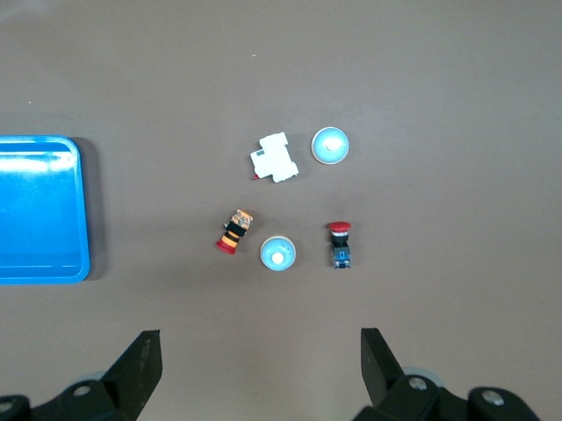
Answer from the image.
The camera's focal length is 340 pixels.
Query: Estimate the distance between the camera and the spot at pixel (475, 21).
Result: 0.567 metres
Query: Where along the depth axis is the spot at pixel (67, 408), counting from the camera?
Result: 0.096 metres
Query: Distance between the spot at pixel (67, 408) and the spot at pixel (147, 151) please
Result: 0.563 metres
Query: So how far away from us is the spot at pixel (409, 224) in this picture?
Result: 0.616 metres
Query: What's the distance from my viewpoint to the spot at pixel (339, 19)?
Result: 0.569 metres
